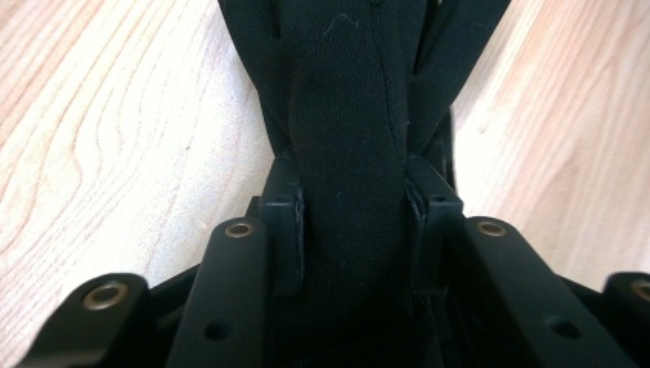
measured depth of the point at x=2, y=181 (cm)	11
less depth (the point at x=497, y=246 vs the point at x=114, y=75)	point at x=497, y=246
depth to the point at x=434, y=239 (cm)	8
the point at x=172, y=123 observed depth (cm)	12
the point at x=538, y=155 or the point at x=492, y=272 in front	point at x=492, y=272
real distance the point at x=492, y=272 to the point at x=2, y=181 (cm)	15
